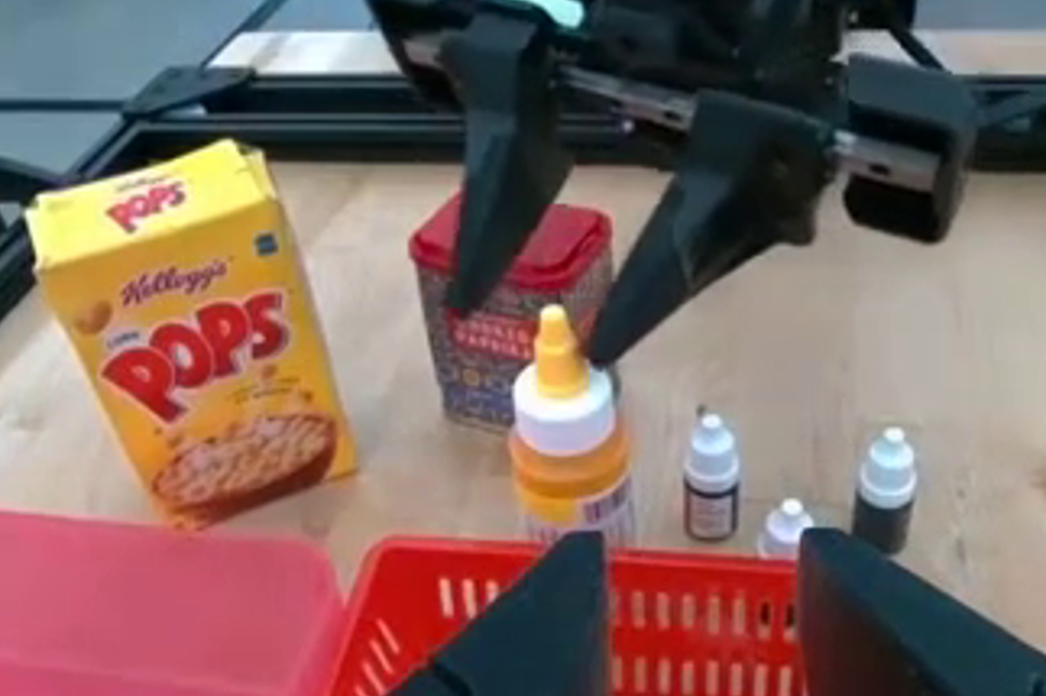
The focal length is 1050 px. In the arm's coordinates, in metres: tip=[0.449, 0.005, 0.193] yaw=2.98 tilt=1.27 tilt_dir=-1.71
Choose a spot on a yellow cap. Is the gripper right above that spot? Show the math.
Yellow cap: pixel (558, 357)
Spot straight below the gripper: below the image
Error right in the image ≈ -0.026 m
Error up in the image ≈ 0.146 m
Image right, in the arm's axes = (cos(yaw), sin(yaw)) = (cos(2.98), sin(2.98)) = (-0.987, 0.161)
Image up, in the arm's axes = (-sin(yaw), cos(yaw)) = (-0.161, -0.987)
Move = error right · image right + error up · image up = -0.026 · (-0.987, 0.161) + 0.146 · (-0.161, -0.987) = (0.002, -0.148) m
Target = tip + move = (0.449, 0.005) + (0.002, -0.148) = (0.451, -0.143) m
Distance to move = √(0.002² + (-0.148)²) = 0.148 m
Lined up (within 0.02 m)? 0.148 ≥ 0.02, so no
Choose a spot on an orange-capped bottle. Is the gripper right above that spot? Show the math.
Orange-capped bottle: pixel (571, 454)
Spot straight below the gripper: below the image
Error right in the image ≈ -0.024 m
Error up in the image ≈ 0.136 m
Image right, in the arm's axes = (cos(yaw), sin(yaw)) = (cos(2.98), sin(2.98)) = (-0.987, 0.161)
Image up, in the arm's axes = (-sin(yaw), cos(yaw)) = (-0.161, -0.987)
Move = error right · image right + error up · image up = -0.024 · (-0.987, 0.161) + 0.136 · (-0.161, -0.987) = (0.002, -0.138) m
Target = tip + move = (0.449, 0.005) + (0.002, -0.138) = (0.451, -0.133) m
Distance to move = √(0.002² + (-0.138)²) = 0.138 m
Lined up (within 0.02 m)? 0.138 ≥ 0.02, so no
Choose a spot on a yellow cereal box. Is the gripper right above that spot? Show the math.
Yellow cereal box: pixel (170, 260)
Spot straight below the gripper: below the image
Error right in the image ≈ -0.144 m
Error up in the image ≈ 0.196 m
Image right, in the arm's axes = (cos(yaw), sin(yaw)) = (cos(2.98), sin(2.98)) = (-0.987, 0.161)
Image up, in the arm's axes = (-sin(yaw), cos(yaw)) = (-0.161, -0.987)
Move = error right · image right + error up · image up = -0.144 · (-0.987, 0.161) + 0.196 · (-0.161, -0.987) = (0.111, -0.217) m
Target = tip + move = (0.449, 0.005) + (0.111, -0.217) = (0.560, -0.212) m
Distance to move = √(0.111² + (-0.217)²) = 0.244 m
Lined up (within 0.02 m)? 0.244 ≥ 0.02, so no
